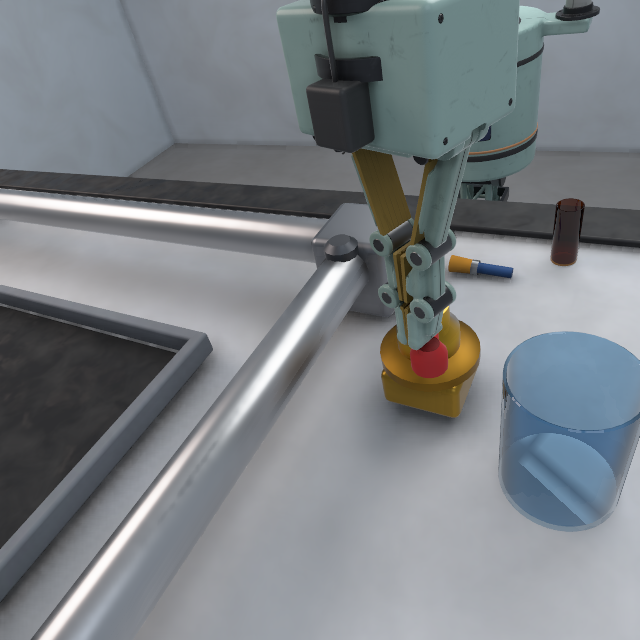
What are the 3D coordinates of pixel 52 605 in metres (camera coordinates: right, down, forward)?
(-0.269, 0.287, 0.525)

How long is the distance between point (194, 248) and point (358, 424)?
550 millimetres

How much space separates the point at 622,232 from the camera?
30.18 inches

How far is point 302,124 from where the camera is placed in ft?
1.150

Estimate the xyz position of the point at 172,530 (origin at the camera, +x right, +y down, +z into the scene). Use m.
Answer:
(-0.125, 0.178, 0.443)

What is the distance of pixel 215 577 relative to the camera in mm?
513

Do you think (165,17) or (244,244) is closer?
(244,244)

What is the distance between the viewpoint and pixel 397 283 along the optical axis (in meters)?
0.408

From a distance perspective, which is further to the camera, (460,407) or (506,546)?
(460,407)

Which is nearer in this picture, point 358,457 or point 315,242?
point 358,457

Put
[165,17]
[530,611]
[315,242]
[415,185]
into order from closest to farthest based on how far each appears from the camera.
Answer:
[530,611] < [315,242] < [415,185] < [165,17]

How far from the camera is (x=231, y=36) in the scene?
10.682ft

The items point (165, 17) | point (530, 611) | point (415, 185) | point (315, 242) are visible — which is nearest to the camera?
point (530, 611)

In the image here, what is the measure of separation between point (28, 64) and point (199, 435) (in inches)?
132.42

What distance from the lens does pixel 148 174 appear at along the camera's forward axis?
370.8 cm

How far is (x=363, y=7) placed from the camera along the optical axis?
0.263 meters

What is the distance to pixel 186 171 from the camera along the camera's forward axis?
3613 millimetres

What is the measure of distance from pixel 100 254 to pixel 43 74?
2.708 meters

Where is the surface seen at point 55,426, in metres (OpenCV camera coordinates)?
(-0.351, 0.141, 0.694)

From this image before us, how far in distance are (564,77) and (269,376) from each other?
2690 mm

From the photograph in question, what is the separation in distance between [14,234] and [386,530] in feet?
3.703

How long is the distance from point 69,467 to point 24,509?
0.063 metres

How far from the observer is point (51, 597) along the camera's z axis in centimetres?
53.1
